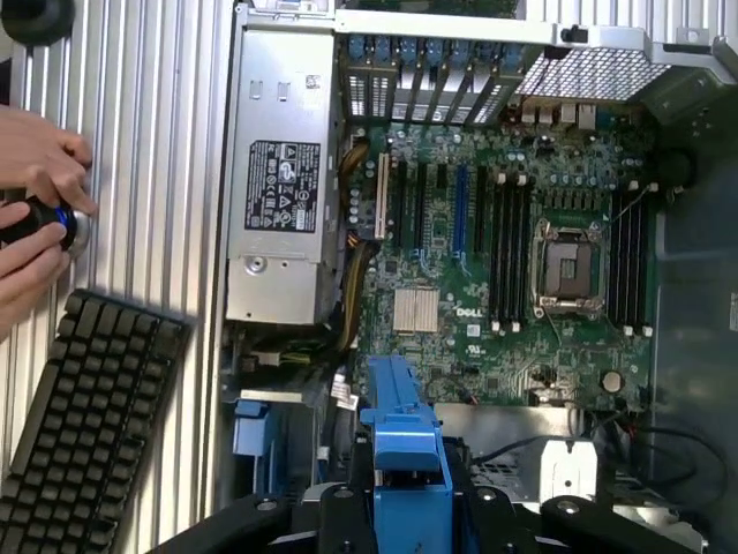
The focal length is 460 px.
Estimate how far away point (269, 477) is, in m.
0.369
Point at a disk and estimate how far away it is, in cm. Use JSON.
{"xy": [405, 462], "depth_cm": 12.1}
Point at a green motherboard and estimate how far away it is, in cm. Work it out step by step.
Position in the image: (495, 254)
Edge pixels: (502, 126), (502, 404)
Size in pixels = 404 - 126 = 278 px
Real size ≈ 29.1 cm
Depth = focal length × real size / size in pixels = 460 × 29.1 / 278 = 48.2 cm
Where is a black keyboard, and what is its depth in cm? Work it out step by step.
Position in the image: (82, 427)
Edge pixels: (28, 414), (146, 456)
Size in pixels = √((146 - 28)² + (456 - 414)²) = 125 px
Real size ≈ 12.7 cm
Depth = focal length × real size / size in pixels = 460 × 12.7 / 125 = 46.7 cm
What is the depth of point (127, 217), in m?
0.493
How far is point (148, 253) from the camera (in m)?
0.494
